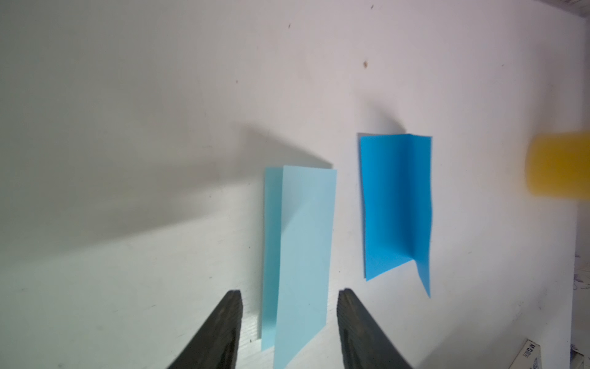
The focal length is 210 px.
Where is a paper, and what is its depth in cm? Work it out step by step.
Location: (394, 156)
Edge pixels: (395, 135), (396, 266)
Apparent span = sqrt((396 - 395)^2 + (266 - 135)^2) = 131 px
Physical span ≈ 11.6 cm
Depth = focal length * physical span / apparent span = 210 * 11.6 / 131 = 18.6 cm
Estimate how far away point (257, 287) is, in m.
0.14
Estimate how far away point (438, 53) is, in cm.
20.2
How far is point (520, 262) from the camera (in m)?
0.32
